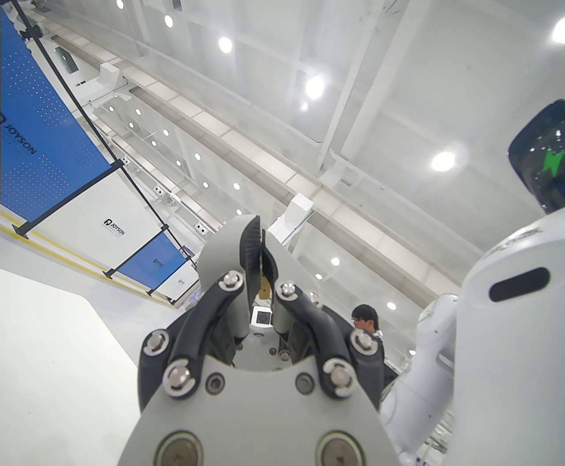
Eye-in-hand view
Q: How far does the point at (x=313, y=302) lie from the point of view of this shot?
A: It's 9.0 centimeters away.
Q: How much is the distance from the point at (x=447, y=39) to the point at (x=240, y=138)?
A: I get 434.3 centimeters.
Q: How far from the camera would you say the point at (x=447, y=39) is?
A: 224.7 centimeters, roughly.
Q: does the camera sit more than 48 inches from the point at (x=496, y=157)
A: yes
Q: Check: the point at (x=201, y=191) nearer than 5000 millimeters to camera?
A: no
